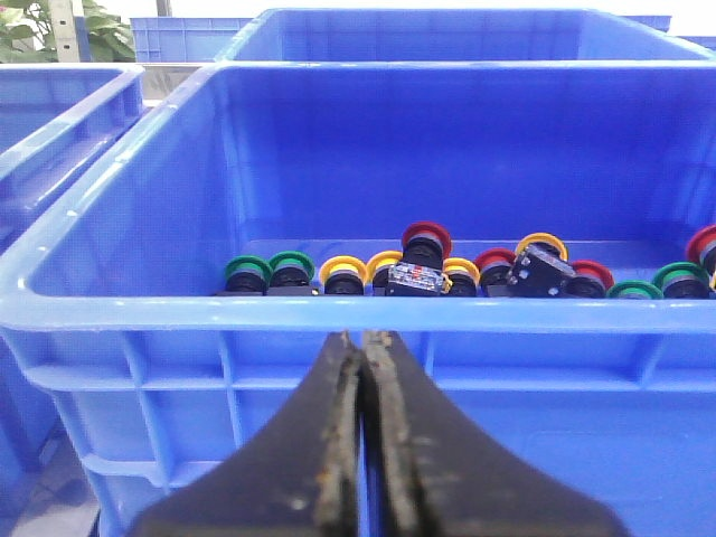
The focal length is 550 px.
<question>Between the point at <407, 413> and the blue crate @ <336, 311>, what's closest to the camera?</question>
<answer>point at <407, 413></answer>
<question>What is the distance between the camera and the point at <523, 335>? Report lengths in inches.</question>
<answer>6.9</answer>
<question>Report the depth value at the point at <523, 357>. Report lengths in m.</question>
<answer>0.183</answer>
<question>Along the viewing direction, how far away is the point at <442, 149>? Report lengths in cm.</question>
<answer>45.0</answer>
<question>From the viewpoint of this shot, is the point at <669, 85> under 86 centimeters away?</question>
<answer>yep</answer>
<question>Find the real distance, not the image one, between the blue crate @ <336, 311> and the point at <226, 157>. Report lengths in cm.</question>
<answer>29.7</answer>
